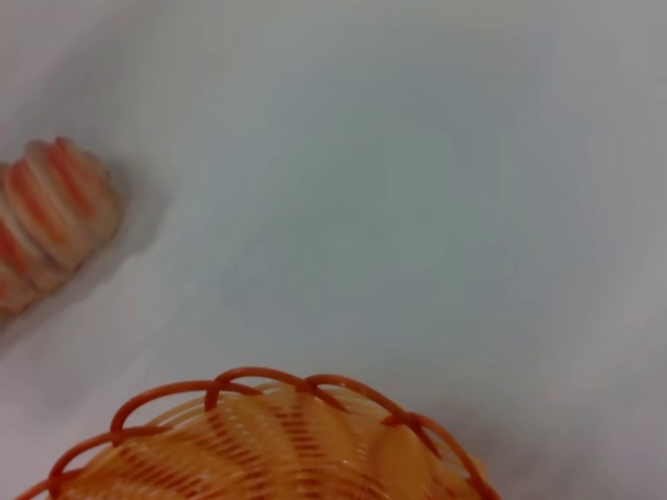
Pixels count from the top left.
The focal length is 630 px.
1. Please tell me the depth of the bread at (47, 214) as seen from the camera. Measure in centimeters. Roughly is fine. Spell it out.
twenty-eight centimetres
2. Please tell me the depth of the spot at (122, 16) as seen from the camera. Measure in centimeters. Roughly is fine. Spell it out.
thirty-seven centimetres
3. Please tell me the depth of the spot at (140, 146) as seen from the camera. Measure in centimeters. Roughly is fine. Spell it out.
thirty-two centimetres
4. Please tell me the depth of the spot at (25, 374) as seen from the camera. Measure in centimeters. Roughly is fine. Spell it out.
twenty-nine centimetres
5. Please tell me the depth of the spot at (456, 166) as seen from the camera. Measure in centimeters. Roughly is fine. Spell it out.
twenty-six centimetres
6. Please tell me the depth of the spot at (523, 227) as seen from the camera. Measure in centimeters. Roughly is fine. Spell it out.
twenty-four centimetres
7. Give me the range from the camera to the spot at (549, 467). Measure in centimeters. Roughly is fine. Spell it out.
twenty-one centimetres
8. Give the depth of the spot at (455, 405) relative to the camera. Measure in centimeters. Roughly is fine. Spell it out.
twenty-two centimetres
